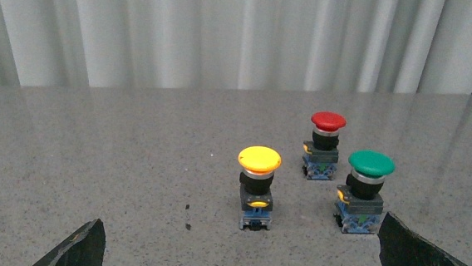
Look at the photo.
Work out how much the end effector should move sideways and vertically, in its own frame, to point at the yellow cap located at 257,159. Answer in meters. The sideways and vertical offset from the gripper's axis to the yellow cap located at 257,159 is 0.037 m to the right and 0.079 m down.
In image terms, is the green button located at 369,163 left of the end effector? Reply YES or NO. NO
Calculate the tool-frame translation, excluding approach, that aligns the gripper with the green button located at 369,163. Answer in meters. Go 0.137 m to the right and 0.082 m down.
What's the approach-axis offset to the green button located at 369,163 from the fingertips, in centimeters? Approx. 17.5 cm.
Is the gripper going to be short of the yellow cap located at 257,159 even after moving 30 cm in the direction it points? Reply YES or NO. NO
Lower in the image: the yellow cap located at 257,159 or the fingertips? In the image, the fingertips appear lower than the yellow cap located at 257,159.
